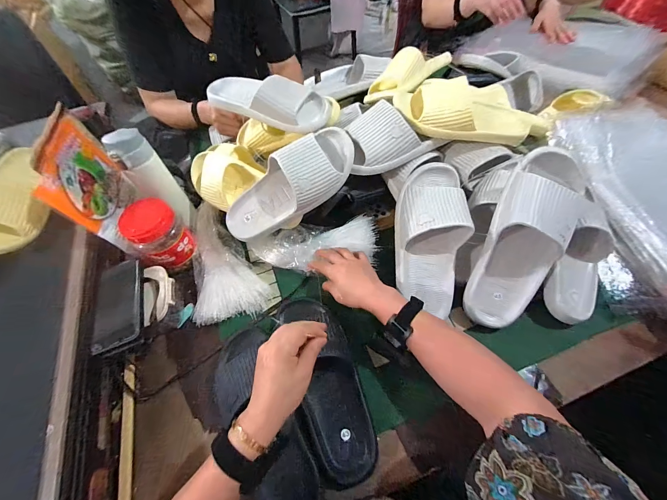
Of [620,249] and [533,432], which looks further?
[620,249]

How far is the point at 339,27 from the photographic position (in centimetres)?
197.4

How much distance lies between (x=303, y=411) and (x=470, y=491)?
0.720 ft

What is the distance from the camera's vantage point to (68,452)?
357 millimetres

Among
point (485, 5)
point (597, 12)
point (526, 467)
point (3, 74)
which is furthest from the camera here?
point (597, 12)

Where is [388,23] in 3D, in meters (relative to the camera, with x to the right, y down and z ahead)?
(0.412, -1.711, 2.143)

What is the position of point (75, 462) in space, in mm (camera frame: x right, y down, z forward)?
(-324, 267, 357)

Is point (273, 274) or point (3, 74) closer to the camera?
point (273, 274)

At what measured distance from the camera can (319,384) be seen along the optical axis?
436mm

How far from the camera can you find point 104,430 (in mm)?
414

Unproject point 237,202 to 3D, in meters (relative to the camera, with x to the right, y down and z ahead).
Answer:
(-0.175, -0.086, 0.515)

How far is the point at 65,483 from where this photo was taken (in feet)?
1.113

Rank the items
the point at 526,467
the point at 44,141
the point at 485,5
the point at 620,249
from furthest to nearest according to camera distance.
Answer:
the point at 485,5, the point at 620,249, the point at 44,141, the point at 526,467

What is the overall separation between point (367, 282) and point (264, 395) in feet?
0.714

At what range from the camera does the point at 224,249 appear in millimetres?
563

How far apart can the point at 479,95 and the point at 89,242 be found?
2.655 feet

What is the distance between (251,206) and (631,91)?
103.0cm

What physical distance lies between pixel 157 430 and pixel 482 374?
0.481 m

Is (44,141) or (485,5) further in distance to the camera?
(485,5)

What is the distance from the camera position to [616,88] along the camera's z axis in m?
0.775

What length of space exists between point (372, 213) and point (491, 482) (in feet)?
1.541

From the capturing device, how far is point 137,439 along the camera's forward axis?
0.434 m

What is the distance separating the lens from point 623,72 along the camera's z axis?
77.9 cm
